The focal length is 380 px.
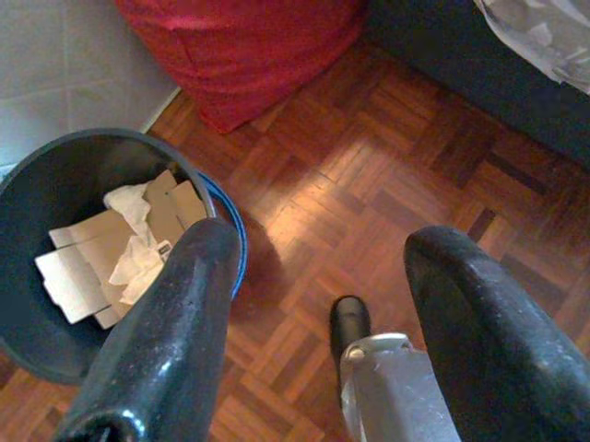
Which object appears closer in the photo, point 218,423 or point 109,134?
point 109,134

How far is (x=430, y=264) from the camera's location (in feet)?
0.282

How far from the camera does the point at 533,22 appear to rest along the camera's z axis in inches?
17.59

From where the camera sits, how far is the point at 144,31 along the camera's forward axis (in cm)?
49.0

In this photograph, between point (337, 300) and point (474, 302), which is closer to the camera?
point (474, 302)

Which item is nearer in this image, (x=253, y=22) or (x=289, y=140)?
(x=253, y=22)

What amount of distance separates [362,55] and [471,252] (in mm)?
748

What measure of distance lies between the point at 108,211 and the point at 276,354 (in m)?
0.366

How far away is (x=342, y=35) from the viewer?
0.669 meters

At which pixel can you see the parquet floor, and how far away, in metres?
(369, 174), 0.692 metres

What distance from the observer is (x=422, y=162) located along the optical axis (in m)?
0.689

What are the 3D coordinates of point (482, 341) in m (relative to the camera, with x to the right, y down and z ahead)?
(0.033, 0.021, 0.064)

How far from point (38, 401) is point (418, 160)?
2.710ft

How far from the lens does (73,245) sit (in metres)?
0.519

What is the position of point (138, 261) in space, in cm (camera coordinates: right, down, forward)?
(-21.7, 5.6, 51.8)

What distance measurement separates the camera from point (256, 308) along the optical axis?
0.669 metres

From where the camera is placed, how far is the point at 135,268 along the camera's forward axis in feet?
1.698

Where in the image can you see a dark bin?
(56, 192)
